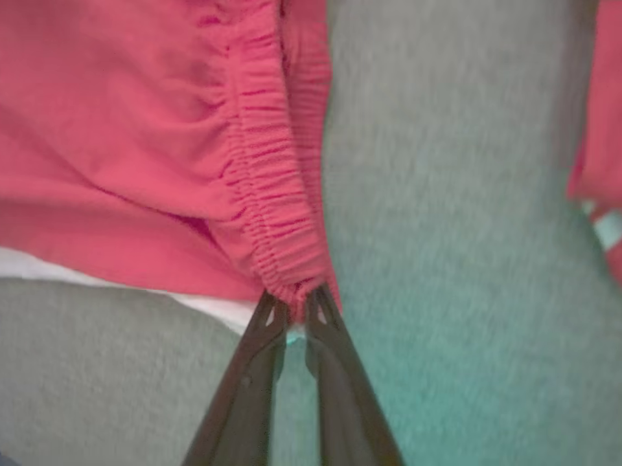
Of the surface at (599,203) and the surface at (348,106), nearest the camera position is the surface at (599,203).
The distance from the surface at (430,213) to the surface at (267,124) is 0.063 m.
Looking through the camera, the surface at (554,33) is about 0.117 m away.
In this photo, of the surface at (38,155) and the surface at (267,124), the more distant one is the surface at (38,155).
